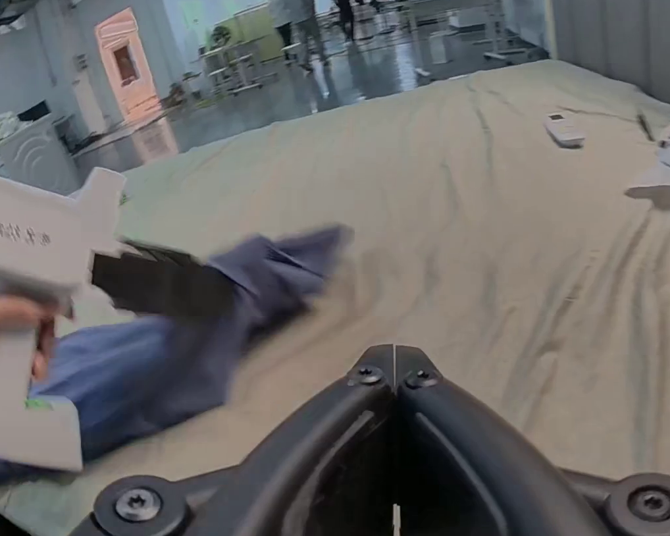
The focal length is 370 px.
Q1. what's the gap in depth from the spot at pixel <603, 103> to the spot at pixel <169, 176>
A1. Estimated 42.9 centimeters.

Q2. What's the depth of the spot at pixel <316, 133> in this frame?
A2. I'd estimate 90.7 centimeters.

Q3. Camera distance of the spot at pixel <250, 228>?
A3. Roughly 60.1 centimeters from the viewpoint.

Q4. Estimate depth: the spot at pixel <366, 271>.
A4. Around 43.7 centimeters.

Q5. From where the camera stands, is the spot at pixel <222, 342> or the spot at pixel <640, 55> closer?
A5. I'd say the spot at pixel <222, 342>.

